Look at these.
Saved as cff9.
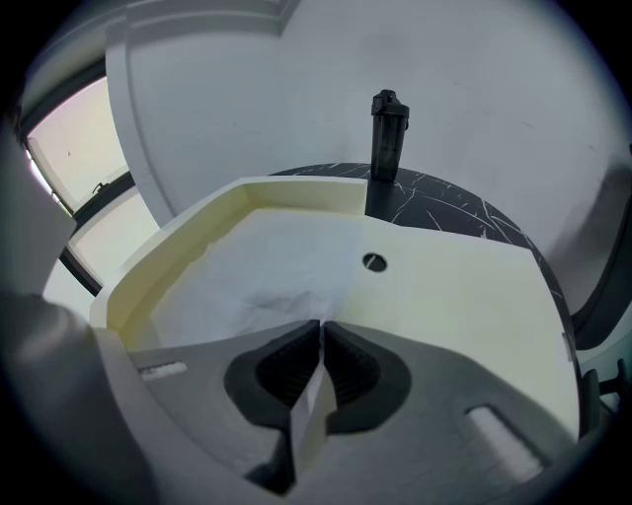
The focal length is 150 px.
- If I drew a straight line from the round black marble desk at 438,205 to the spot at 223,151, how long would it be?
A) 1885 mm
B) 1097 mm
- B
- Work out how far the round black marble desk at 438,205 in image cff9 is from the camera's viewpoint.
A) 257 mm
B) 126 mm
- A
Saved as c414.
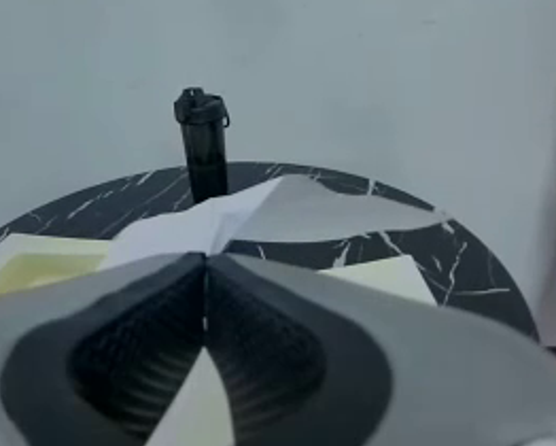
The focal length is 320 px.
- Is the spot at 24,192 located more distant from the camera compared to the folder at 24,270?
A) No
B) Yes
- B
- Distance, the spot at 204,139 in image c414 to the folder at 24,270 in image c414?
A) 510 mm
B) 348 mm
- B
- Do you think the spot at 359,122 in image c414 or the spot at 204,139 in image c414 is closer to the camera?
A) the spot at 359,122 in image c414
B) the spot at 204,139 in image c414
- B
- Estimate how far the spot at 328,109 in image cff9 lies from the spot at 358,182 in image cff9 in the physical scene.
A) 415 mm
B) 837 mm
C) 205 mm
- B
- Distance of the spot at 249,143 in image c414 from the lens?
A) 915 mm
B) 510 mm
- A
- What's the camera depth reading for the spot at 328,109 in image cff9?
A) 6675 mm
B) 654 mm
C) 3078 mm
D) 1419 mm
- B
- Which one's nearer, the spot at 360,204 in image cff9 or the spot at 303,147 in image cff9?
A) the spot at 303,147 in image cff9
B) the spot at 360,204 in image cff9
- B
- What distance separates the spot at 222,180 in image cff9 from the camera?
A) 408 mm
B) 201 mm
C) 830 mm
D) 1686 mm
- C
